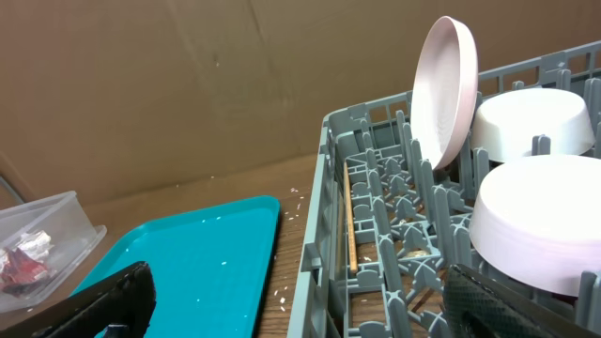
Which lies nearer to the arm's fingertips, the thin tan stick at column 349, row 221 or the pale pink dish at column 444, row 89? the thin tan stick
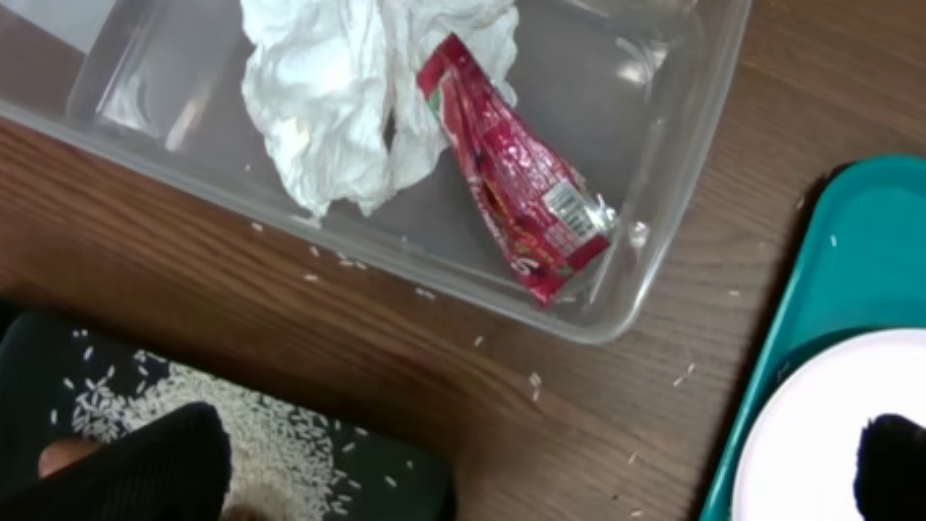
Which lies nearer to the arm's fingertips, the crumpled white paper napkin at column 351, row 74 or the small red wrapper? the small red wrapper
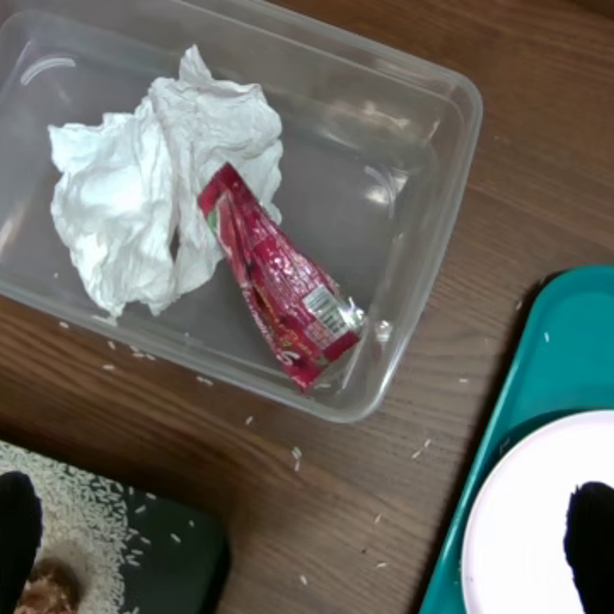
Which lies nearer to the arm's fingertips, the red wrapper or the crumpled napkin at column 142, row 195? the red wrapper
